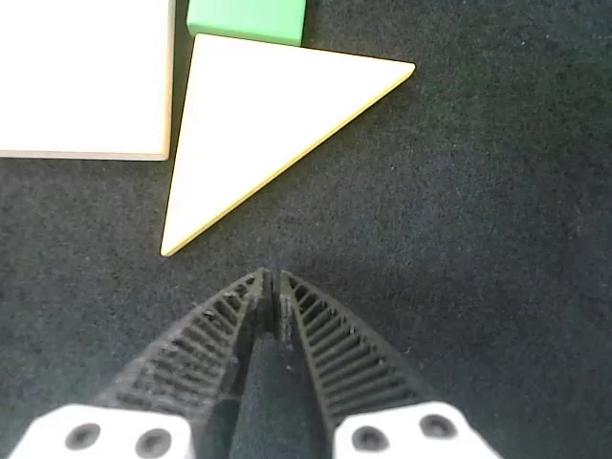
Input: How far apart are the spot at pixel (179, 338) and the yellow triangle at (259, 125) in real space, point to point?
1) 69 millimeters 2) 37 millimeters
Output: 1)
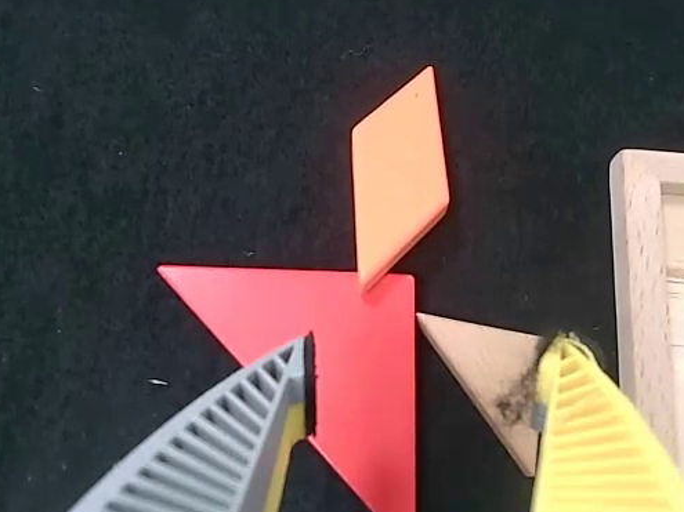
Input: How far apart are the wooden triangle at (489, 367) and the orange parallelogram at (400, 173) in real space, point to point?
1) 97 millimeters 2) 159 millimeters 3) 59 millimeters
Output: 3)
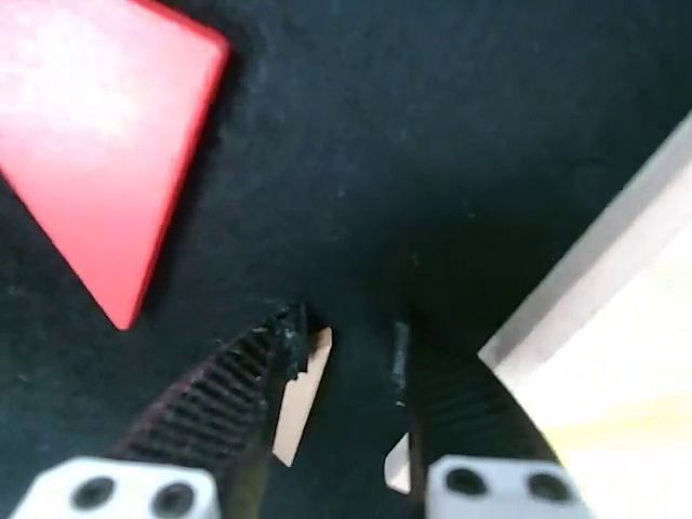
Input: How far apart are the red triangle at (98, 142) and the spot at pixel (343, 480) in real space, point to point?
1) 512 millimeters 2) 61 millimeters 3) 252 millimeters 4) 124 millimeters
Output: 4)
